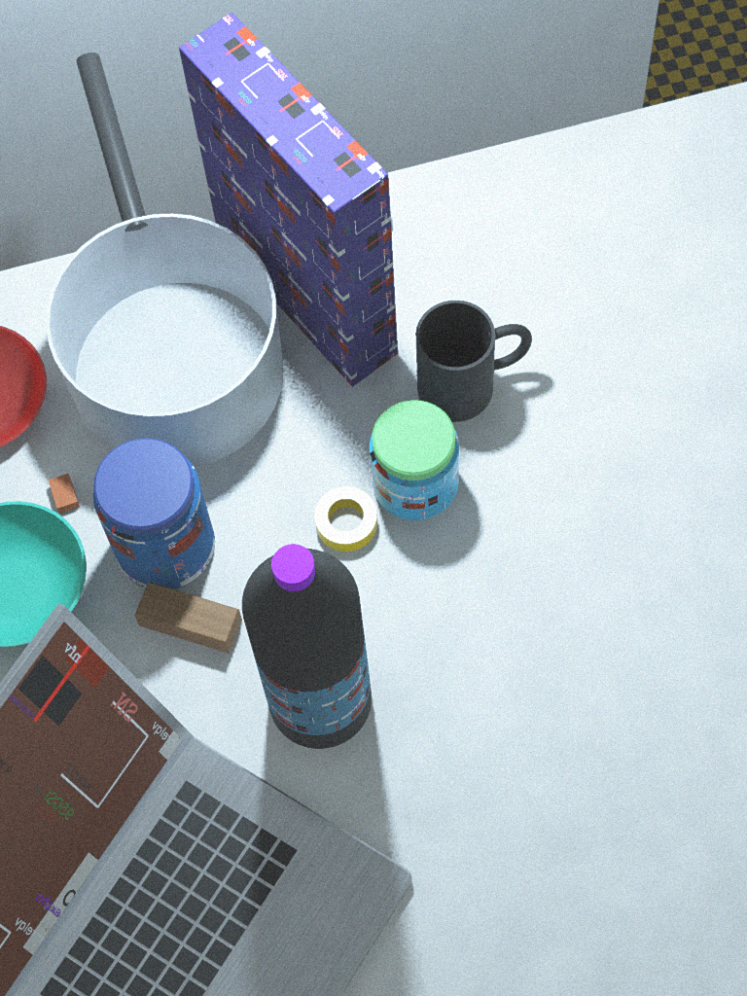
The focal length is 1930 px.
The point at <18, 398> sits 6 feet from the camera.
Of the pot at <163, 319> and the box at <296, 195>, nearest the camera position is the box.
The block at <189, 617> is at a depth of 5 feet.
